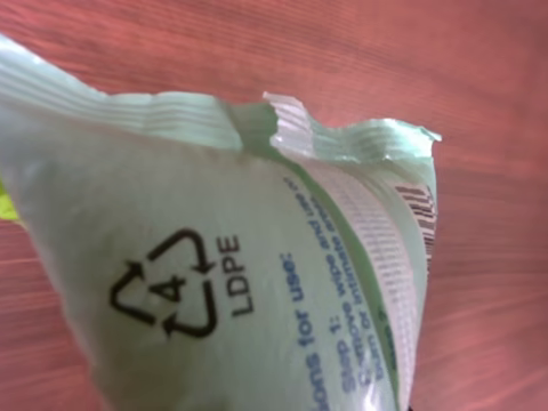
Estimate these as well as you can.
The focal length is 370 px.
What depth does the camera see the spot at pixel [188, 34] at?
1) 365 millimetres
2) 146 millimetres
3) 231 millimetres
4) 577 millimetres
2
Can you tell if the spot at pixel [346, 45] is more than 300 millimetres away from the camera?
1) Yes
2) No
2
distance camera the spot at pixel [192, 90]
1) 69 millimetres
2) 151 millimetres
2
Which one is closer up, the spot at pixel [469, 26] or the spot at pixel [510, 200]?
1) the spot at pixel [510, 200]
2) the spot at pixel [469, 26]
2
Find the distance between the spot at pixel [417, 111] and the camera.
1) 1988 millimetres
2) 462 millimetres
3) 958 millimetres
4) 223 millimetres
4
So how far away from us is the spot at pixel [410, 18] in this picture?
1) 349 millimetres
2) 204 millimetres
2
